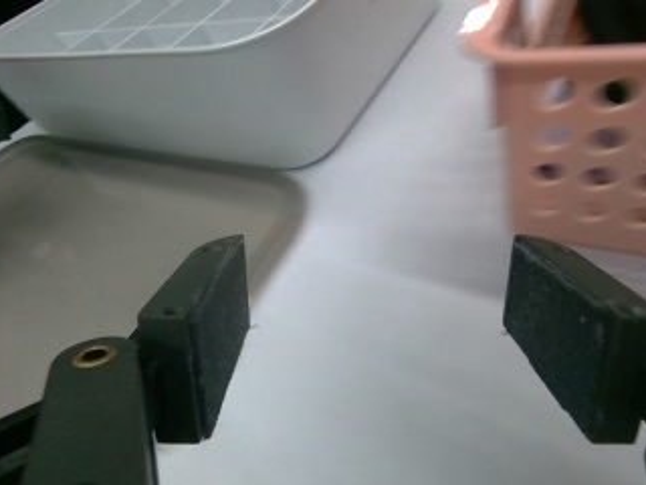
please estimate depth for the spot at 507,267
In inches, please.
6.6 in
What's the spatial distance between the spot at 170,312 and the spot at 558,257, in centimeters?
7.2 cm
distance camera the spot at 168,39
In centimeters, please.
32.0 cm
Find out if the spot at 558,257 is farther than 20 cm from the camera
no
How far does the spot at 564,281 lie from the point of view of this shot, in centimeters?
7.7 cm
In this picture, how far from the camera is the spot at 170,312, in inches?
2.8 in
